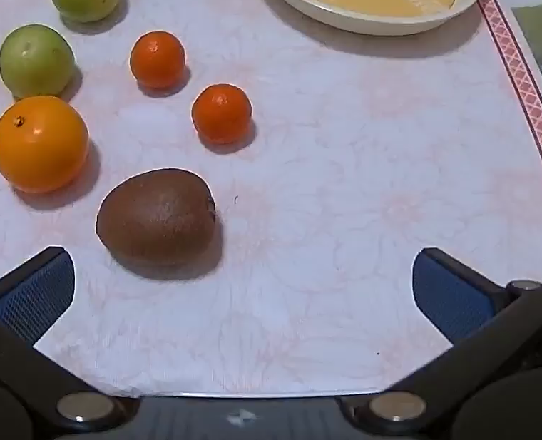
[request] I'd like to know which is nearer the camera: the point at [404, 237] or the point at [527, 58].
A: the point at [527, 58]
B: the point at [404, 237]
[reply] B
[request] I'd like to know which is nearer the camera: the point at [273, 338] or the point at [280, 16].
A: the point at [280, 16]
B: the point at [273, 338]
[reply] B
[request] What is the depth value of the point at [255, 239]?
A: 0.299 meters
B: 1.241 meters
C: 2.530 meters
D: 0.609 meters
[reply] A
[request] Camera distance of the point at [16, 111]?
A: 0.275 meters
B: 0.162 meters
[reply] A
